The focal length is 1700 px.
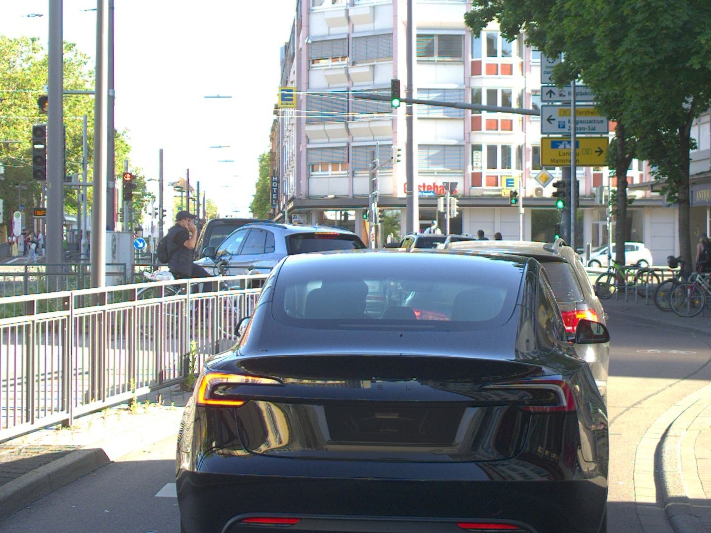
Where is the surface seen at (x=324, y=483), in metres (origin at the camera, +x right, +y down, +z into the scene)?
(-0.12, 0.84, 6.62)

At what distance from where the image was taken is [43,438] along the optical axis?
37.1 feet

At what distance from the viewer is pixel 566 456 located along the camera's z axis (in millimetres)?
6690

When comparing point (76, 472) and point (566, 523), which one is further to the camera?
point (76, 472)

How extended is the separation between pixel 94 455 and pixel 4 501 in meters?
1.71

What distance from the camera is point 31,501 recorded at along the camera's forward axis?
9.23m

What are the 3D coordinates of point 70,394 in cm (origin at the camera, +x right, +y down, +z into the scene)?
(-192, 85, 1146)

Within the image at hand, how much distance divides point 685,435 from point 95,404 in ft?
14.6

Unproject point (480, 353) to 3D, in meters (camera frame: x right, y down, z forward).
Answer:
(0.49, 0.34, 6.74)

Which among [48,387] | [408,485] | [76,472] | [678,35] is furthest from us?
[678,35]

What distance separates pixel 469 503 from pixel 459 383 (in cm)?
47

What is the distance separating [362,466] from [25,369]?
14.8 ft

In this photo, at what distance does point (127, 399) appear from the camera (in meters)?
12.6

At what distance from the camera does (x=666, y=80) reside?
2877 cm

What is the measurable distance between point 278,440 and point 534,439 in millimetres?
999

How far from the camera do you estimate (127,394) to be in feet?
41.5

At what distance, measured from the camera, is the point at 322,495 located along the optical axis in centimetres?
660

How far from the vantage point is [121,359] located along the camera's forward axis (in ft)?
41.1

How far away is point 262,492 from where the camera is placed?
21.9ft

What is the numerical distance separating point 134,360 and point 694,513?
506cm

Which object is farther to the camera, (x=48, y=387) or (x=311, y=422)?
(x=48, y=387)

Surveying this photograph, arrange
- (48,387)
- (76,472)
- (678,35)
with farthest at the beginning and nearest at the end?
(678,35)
(48,387)
(76,472)

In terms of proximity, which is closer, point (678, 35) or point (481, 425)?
point (481, 425)
